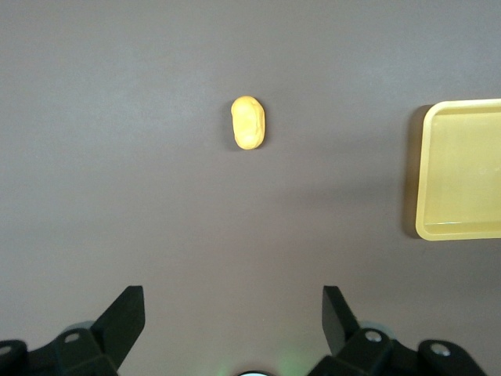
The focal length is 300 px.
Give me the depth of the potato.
About 515 millimeters
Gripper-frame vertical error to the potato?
145 millimeters up
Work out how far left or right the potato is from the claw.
4 millimeters right
